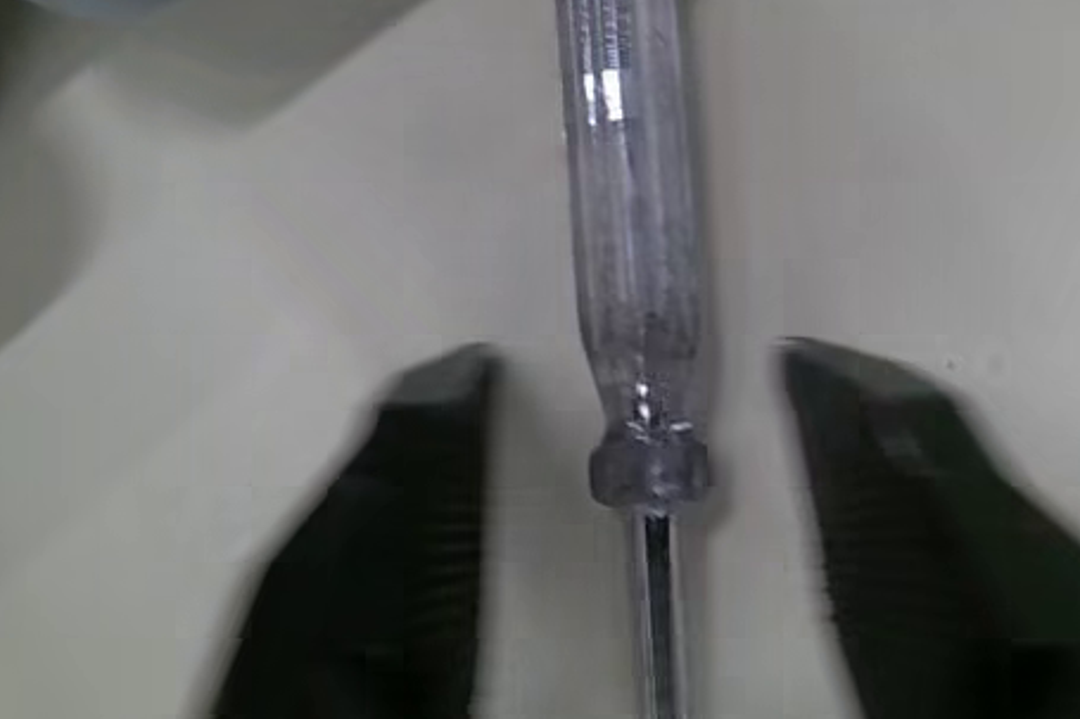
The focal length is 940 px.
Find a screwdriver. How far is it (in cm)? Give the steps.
Position in the image: (637, 231)
Endpoints: (590, 361), (699, 353)
Span in pixels = √((699 − 590)² + (361 − 353)²) = 109 px
Physical span ≈ 1.1 cm
Distance = focal length × physical span ÷ span in pixels = 940 × 1.1 ÷ 109 = 9.5 cm
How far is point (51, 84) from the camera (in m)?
0.102
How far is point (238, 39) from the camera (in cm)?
10.2
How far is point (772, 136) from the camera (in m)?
0.103
